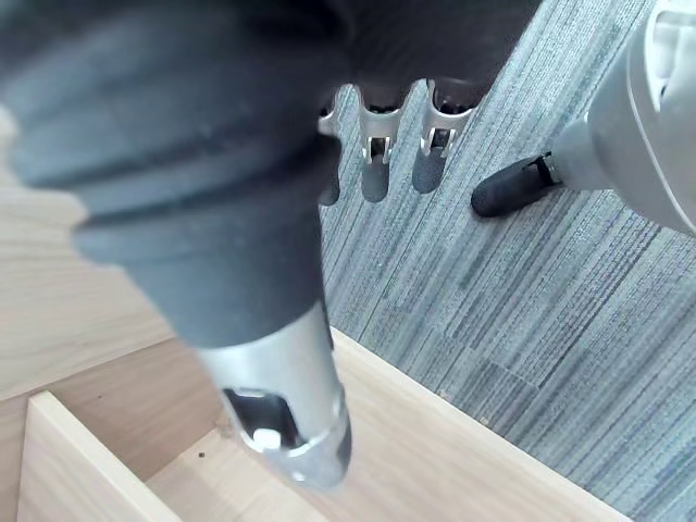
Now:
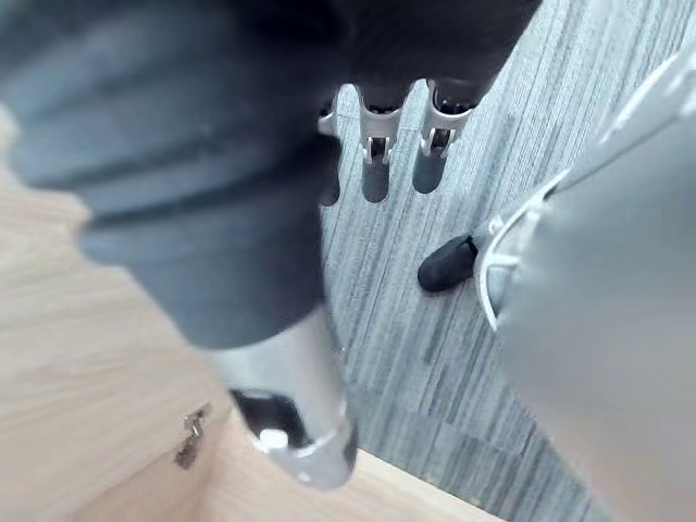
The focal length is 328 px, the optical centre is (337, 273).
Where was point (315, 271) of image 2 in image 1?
on the gripper
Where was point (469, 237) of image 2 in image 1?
[540, 157]
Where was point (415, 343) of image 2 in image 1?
[455, 267]
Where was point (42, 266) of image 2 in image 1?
hidden
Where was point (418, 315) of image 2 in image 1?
[462, 240]
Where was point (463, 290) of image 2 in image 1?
[518, 219]
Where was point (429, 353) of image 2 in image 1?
[466, 279]
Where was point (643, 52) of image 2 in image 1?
out of view
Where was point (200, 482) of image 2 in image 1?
hidden
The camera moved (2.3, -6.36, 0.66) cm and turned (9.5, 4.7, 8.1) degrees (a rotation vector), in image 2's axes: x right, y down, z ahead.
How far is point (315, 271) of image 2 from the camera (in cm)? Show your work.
Same point in image 1: it moves with the camera, so can't triangulate
Depth ~ 5.5 cm
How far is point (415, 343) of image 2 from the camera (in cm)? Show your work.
Same point in image 1: (455, 267)
Lens distortion: small
With the camera's turn undone = (455, 267) rotated by (-9.5, -4.7, -8.1) degrees = (428, 307)
Parallax in y = 307 - 343 = -36 px
Pixels from centre = 307 - 273 = 34 px
Depth = (focal length * move down - pixels from centre * move ahead) / parallax = (328 * (-6.36) - 34 * 0.66) / (-36) = (-2086.08 - 22.44) / (-36) = -2108.52 / (-36) = 58.6 cm
